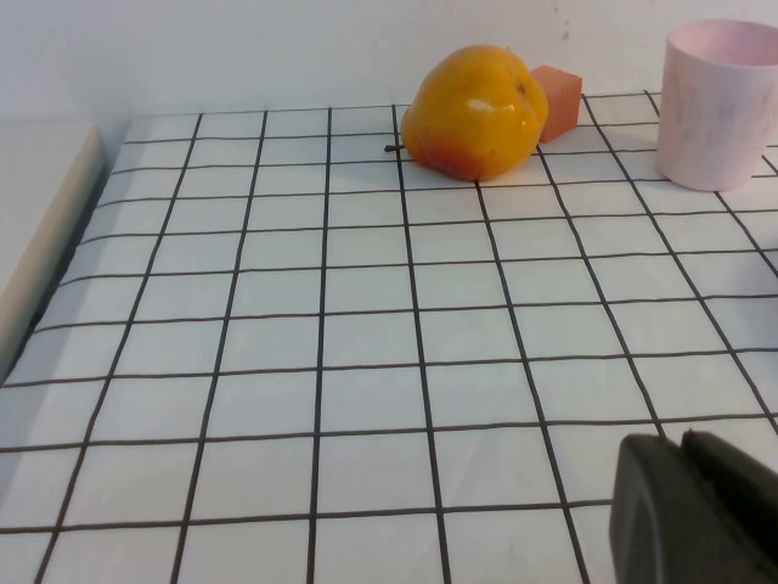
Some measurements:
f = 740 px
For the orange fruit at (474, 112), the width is three inches.
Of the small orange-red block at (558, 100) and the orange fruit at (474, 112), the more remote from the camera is the small orange-red block.
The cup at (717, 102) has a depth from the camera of seventeen inches.
